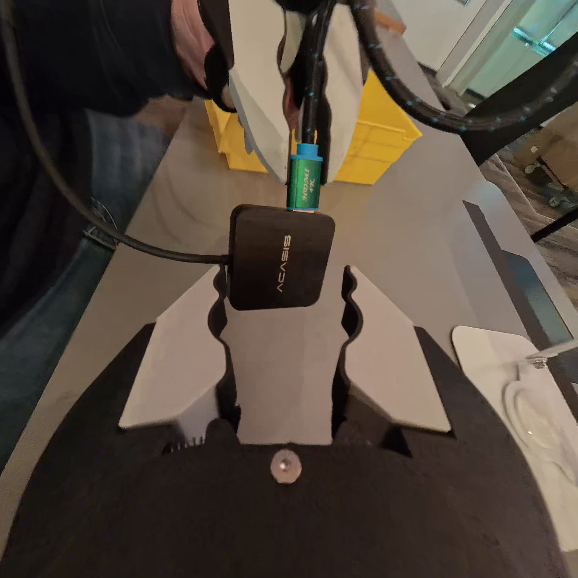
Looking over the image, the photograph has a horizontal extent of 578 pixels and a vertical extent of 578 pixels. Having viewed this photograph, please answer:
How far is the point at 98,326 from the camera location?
206mm

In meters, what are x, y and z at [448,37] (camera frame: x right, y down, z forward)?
(2.390, -3.758, 3.866)

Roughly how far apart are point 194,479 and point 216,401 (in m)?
0.023

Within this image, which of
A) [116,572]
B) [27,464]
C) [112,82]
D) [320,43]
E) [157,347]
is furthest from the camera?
[112,82]

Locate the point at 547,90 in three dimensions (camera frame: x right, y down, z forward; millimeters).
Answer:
(118, -90, 118)

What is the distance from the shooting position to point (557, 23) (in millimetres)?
3694

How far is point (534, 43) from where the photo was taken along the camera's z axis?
3807mm

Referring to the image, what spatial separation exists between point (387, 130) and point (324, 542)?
436 millimetres

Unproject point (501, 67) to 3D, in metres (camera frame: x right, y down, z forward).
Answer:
(3.268, -3.412, 3.983)

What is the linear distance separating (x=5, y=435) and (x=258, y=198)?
33.7cm

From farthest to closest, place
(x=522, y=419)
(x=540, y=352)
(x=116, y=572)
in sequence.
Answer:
1. (x=540, y=352)
2. (x=522, y=419)
3. (x=116, y=572)

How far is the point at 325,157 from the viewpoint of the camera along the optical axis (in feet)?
0.455

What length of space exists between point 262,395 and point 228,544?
19.2cm

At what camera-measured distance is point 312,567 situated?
3.8 cm

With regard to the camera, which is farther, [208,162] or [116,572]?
[208,162]

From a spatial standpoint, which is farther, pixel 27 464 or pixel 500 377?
pixel 500 377

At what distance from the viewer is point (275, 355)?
0.247 metres

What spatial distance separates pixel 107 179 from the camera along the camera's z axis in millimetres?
290

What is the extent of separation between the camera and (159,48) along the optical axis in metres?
0.192

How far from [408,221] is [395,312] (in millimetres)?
417

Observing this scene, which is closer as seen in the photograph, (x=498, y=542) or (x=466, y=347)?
(x=498, y=542)

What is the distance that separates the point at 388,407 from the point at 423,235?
17.82 inches

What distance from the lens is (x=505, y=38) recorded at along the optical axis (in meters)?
3.618
